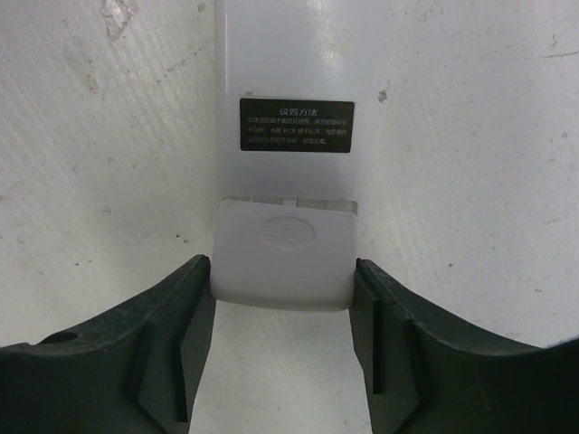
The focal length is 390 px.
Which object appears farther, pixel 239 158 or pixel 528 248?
pixel 528 248

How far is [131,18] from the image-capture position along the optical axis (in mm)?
130

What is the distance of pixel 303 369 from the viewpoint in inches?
7.62

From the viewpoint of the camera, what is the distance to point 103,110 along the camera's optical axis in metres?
0.14

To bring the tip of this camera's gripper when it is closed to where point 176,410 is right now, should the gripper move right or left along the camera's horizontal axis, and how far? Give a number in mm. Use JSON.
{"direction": "left", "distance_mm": 26}

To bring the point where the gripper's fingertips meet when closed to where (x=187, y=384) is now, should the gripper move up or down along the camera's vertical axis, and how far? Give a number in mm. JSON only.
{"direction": "down", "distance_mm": 29}

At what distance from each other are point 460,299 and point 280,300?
9.8 centimetres

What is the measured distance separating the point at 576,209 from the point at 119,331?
0.598 feet

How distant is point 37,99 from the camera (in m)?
0.14

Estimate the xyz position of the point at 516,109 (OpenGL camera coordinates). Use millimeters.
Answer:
(87, 41, -149)

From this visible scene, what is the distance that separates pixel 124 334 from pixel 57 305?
122 mm

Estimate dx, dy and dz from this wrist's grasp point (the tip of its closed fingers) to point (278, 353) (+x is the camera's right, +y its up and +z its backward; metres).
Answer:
(-0.002, -0.048, -0.040)

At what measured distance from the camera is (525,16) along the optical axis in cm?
13.6

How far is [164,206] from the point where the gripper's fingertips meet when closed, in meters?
0.05

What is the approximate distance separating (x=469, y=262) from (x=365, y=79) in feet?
0.32

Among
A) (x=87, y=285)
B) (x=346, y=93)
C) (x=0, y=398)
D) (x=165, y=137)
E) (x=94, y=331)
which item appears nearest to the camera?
(x=0, y=398)

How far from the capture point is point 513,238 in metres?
0.17

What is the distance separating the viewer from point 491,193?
0.16m

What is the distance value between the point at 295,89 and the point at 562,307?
167 mm

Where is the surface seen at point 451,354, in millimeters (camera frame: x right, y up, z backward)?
(25, -21, -59)

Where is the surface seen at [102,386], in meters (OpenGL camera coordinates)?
(-0.029, -0.026, -0.059)

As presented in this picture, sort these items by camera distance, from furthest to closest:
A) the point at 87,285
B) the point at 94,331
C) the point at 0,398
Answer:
the point at 87,285 > the point at 94,331 > the point at 0,398

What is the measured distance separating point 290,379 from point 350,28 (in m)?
0.16

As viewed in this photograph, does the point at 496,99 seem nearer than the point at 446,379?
No

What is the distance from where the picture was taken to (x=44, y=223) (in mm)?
157

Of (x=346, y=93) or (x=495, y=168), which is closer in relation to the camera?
(x=346, y=93)

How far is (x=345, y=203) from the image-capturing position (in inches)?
5.48
